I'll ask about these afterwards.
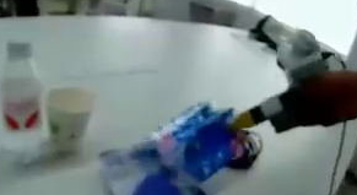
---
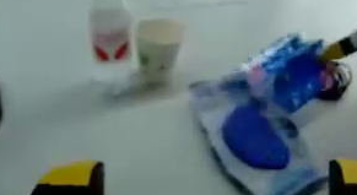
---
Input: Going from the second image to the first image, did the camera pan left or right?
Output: right
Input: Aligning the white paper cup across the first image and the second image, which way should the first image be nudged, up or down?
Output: up
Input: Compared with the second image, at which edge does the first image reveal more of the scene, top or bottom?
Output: top
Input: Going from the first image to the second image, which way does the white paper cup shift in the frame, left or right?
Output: right
